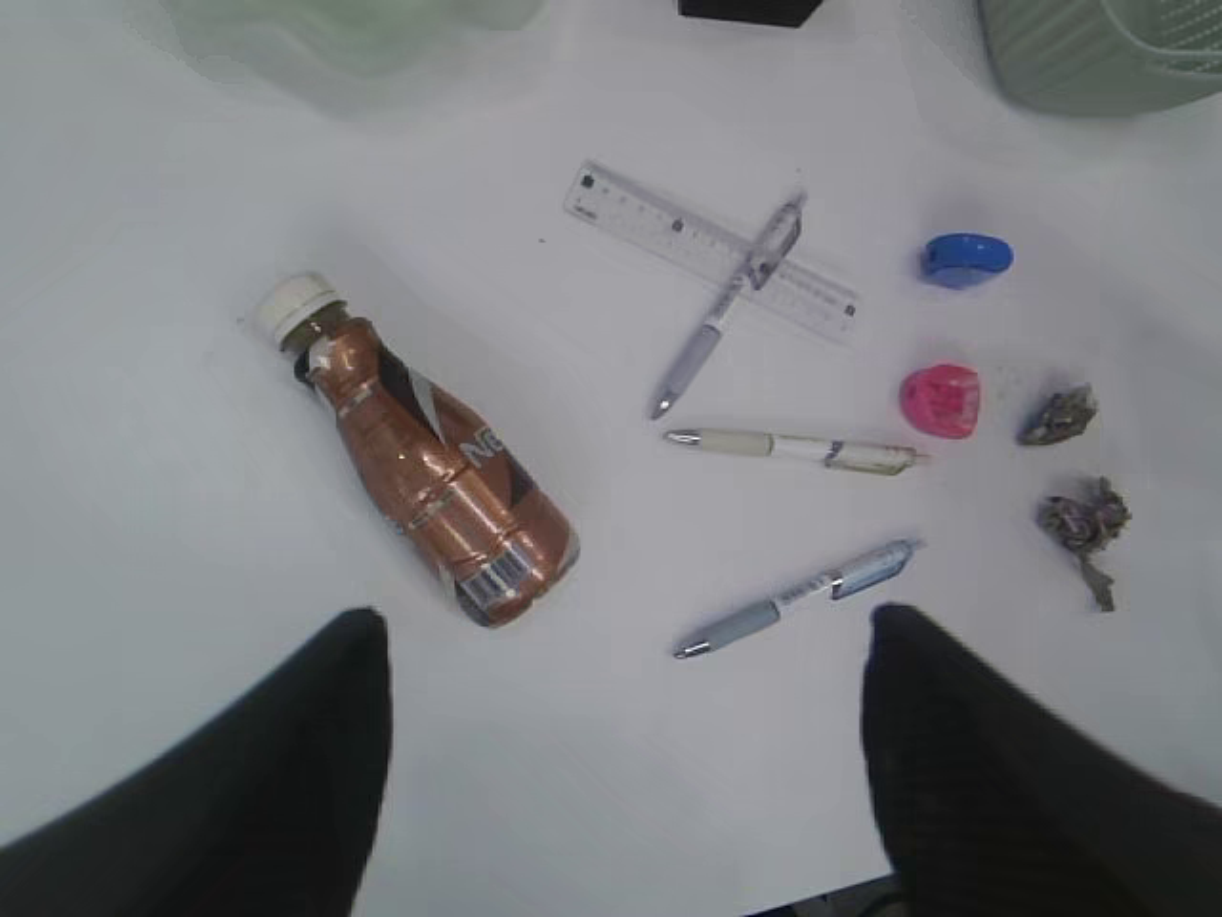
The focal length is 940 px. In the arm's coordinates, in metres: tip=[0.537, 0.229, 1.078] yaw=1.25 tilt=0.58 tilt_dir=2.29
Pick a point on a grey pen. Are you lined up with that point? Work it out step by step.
Grey pen: pixel (783, 230)
Spot straight below the gripper: (394, 583)
Error right in the image ≈ 0.189 m
Error up in the image ≈ 0.181 m
Image right, in the arm's axes = (cos(yaw), sin(yaw)) = (cos(1.25), sin(1.25)) = (0.315, 0.949)
Image up, in the arm's axes = (-sin(yaw), cos(yaw)) = (-0.949, 0.315)
Move = error right × image right + error up × image up = 0.189 × (0.315, 0.949) + 0.181 × (-0.949, 0.315) = (-0.112, 0.236) m
New position = tip + move = (0.537, 0.229) + (-0.112, 0.236) = (0.425, 0.465) m
Distance to move = √((-0.112)² + 0.236²) = 0.261 m
Lined up (within 0.02 m)? 0.261 ≥ 0.02, so no
